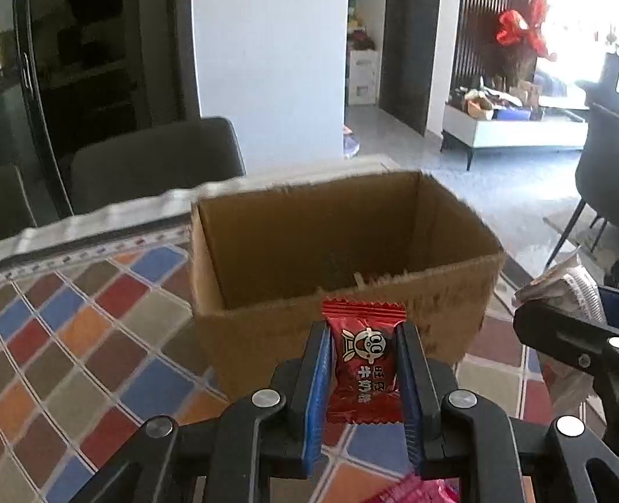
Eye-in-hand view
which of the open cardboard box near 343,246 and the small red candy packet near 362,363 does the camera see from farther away the open cardboard box
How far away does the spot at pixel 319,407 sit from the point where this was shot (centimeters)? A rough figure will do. Roughly 9 cm.
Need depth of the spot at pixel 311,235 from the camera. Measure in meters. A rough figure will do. That's 0.36 m.
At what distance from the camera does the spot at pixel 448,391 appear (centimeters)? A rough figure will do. Somewhere near 9 cm.
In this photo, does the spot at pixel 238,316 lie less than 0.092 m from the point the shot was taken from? No.
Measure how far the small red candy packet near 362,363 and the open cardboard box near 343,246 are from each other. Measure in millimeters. Looks like 273 mm.
